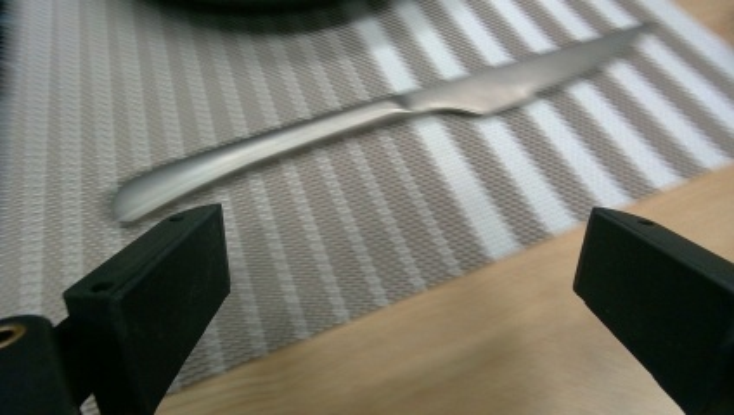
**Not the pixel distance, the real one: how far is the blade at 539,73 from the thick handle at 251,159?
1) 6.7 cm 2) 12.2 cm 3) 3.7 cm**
2

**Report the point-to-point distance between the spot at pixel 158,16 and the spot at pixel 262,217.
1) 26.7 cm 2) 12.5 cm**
2

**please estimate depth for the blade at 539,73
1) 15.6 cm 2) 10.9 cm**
1

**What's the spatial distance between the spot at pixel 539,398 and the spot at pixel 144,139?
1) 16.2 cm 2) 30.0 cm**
1

